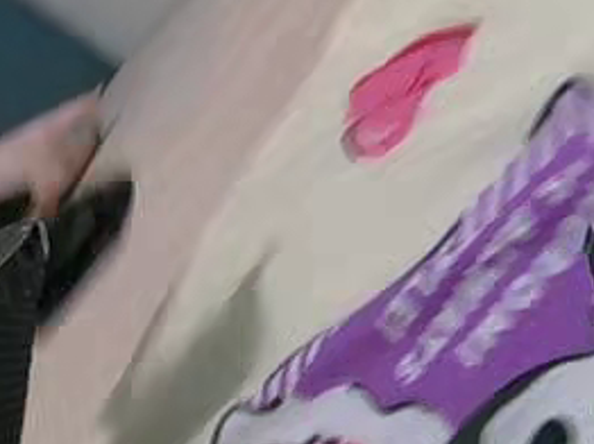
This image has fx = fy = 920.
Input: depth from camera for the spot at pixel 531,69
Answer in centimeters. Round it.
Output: 32cm
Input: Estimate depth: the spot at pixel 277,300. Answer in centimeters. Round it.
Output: 37cm
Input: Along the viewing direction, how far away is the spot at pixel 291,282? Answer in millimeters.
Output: 369mm
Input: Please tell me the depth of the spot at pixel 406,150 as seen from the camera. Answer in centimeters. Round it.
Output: 36cm
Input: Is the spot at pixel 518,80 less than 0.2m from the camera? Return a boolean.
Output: False
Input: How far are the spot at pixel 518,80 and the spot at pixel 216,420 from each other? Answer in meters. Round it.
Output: 0.16m
